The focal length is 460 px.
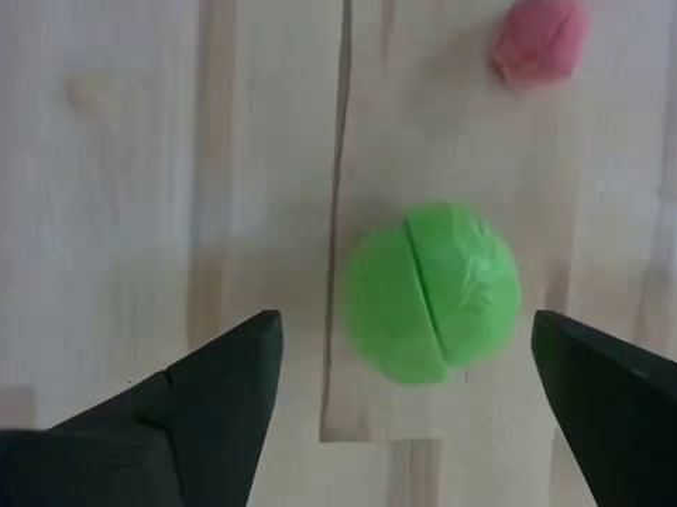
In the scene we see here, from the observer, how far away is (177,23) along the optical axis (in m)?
0.144

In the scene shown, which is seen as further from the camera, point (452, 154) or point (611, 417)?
point (452, 154)

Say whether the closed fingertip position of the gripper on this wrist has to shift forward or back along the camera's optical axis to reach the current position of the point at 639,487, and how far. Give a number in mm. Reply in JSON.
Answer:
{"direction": "back", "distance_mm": 34}

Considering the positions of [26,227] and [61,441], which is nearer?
[61,441]

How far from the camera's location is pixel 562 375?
0.097m

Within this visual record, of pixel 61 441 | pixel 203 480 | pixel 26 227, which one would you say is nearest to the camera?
pixel 61 441

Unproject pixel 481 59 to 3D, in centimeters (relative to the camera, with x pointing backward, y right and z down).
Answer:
(-15.2, 4.9, -6.6)

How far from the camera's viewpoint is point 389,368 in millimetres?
128

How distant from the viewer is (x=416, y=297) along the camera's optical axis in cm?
11.6

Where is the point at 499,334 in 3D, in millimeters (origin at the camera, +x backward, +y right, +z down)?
(-124, 45, 23)

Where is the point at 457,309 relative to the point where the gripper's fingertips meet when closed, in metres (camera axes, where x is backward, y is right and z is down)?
(-0.008, 0.011, -0.005)

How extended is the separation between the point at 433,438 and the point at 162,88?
14.8 cm

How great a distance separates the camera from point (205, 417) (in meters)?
0.064

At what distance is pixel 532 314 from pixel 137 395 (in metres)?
0.137

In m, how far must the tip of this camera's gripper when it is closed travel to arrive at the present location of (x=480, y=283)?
0.022

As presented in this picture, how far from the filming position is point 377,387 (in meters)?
0.159

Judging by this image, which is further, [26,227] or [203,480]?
[26,227]

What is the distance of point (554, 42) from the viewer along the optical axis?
0.437 ft

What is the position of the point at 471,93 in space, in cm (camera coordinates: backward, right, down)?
(-15.3, 4.6, -5.5)

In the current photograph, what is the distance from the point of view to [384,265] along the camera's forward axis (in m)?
0.122

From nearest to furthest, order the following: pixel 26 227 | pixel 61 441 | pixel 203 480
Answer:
pixel 61 441
pixel 203 480
pixel 26 227

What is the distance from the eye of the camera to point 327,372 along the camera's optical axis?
15.7cm

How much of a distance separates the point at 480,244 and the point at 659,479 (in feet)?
0.218

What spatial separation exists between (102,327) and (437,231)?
108mm

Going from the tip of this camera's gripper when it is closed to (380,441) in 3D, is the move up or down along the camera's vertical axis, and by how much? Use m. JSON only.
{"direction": "down", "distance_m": 0.048}

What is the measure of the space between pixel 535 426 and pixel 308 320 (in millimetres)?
94

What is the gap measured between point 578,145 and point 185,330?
0.149 metres
